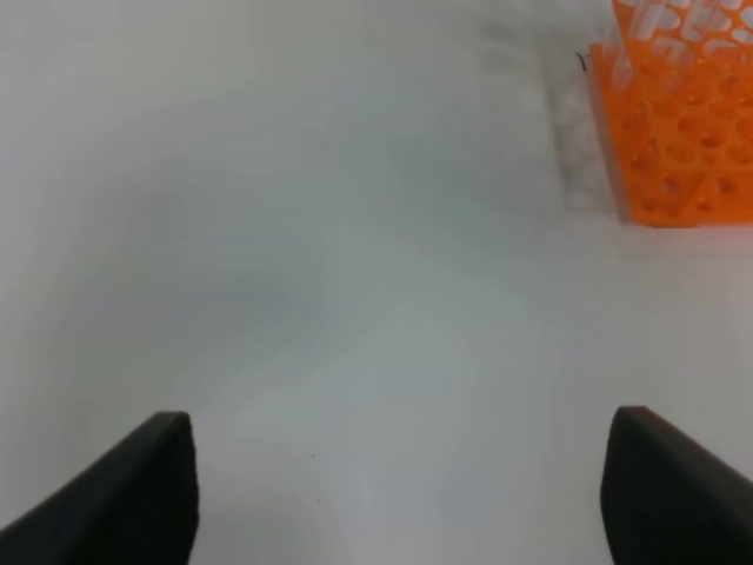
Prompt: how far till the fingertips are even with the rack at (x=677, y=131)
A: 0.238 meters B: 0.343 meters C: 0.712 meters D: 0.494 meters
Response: B: 0.343 meters

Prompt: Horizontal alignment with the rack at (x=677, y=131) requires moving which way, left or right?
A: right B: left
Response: A: right

